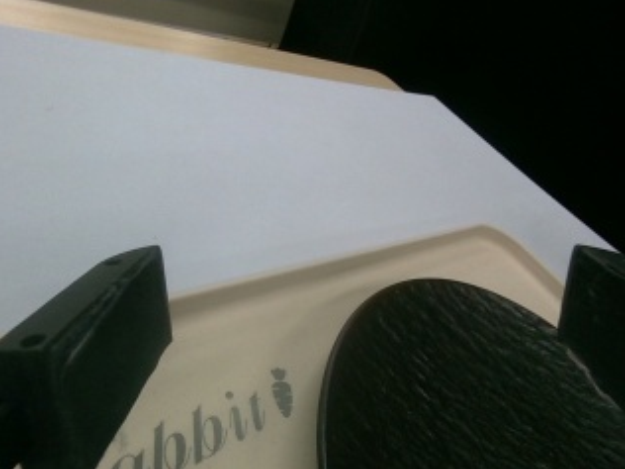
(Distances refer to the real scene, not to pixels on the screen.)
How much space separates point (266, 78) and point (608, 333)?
363 millimetres

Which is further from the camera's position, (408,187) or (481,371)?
(408,187)

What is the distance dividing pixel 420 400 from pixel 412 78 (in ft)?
4.744

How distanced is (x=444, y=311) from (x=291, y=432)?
0.097 metres

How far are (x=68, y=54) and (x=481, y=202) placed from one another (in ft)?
1.167

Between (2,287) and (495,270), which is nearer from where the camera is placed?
(2,287)

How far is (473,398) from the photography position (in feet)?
0.596

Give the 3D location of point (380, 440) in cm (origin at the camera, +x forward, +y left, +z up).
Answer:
(14.8, -2.4, -7.1)

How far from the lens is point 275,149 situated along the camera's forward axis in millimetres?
310

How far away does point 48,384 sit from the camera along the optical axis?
53mm

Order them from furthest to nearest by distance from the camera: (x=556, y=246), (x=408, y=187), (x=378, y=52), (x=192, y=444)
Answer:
(x=378, y=52), (x=556, y=246), (x=408, y=187), (x=192, y=444)

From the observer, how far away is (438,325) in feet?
0.668

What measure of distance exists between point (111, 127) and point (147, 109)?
35 millimetres

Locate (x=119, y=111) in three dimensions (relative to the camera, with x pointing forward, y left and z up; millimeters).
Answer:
(261, 116, 74)

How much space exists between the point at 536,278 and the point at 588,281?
0.906 ft

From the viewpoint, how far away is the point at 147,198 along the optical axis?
22.0 centimetres

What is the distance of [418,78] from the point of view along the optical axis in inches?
56.59

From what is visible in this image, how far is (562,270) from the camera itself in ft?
1.257

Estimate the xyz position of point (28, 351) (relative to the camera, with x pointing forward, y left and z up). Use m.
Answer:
(0.052, 0.034, -0.014)

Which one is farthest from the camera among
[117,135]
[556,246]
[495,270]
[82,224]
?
[556,246]

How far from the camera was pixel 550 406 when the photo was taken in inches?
7.65

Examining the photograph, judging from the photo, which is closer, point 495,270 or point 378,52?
point 495,270

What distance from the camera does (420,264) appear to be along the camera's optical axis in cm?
28.0
